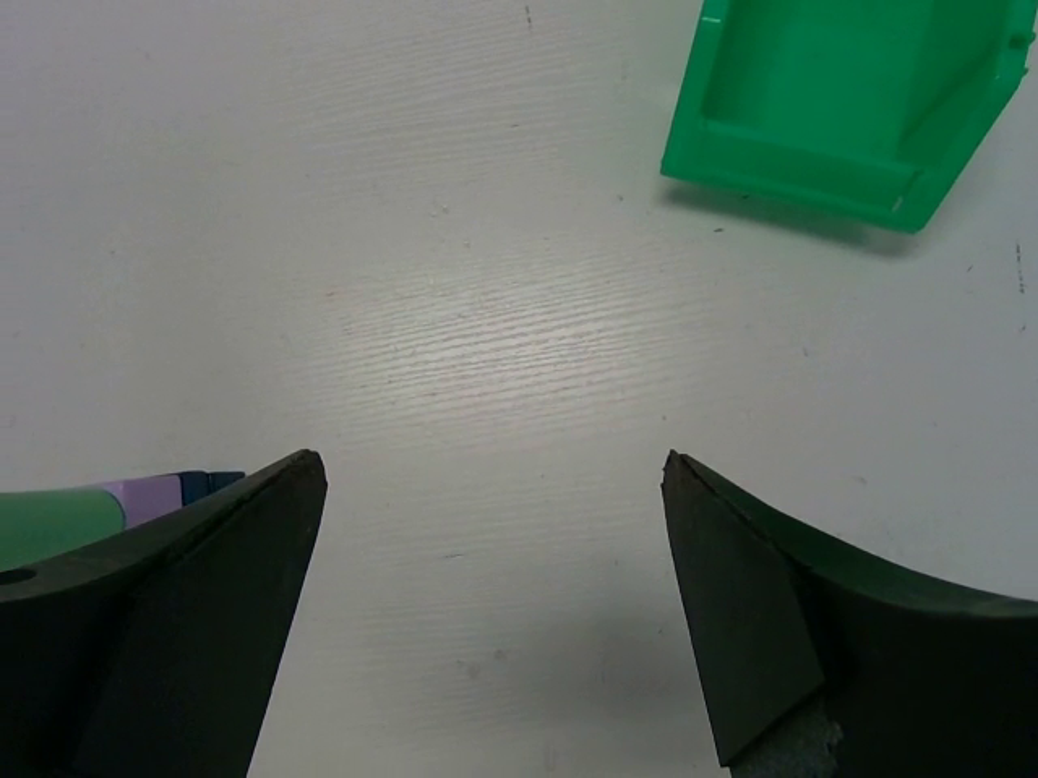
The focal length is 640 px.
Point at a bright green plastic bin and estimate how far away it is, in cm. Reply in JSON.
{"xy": [837, 106], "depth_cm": 31.9}
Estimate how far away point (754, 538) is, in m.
0.094
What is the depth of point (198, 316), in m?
0.341
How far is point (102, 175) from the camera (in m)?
0.355
